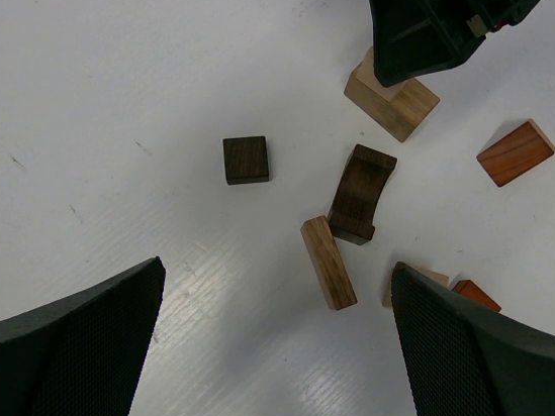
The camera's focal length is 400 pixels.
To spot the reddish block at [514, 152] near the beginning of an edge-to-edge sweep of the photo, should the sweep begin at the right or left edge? right
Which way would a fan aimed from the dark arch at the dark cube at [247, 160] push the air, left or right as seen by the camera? left
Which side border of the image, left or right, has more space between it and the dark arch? left
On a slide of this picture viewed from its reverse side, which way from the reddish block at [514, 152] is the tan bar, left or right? right
